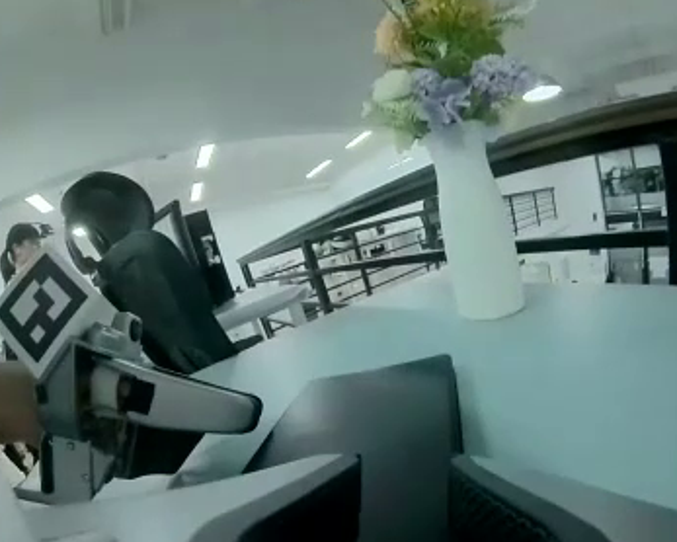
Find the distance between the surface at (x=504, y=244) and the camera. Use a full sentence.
The camera sees the surface at (x=504, y=244) at a depth of 0.31 m.
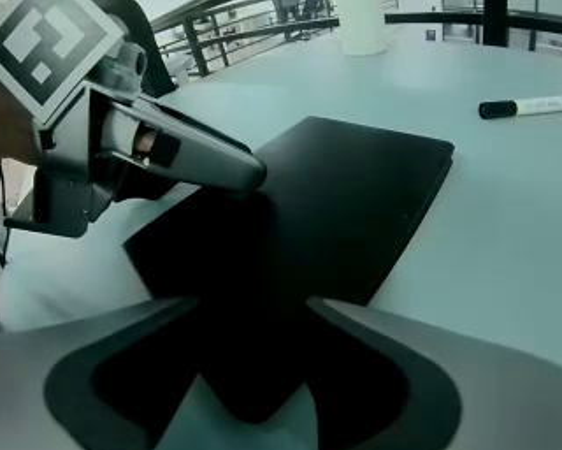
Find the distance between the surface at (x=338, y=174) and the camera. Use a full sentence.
The camera sees the surface at (x=338, y=174) at a depth of 0.16 m.
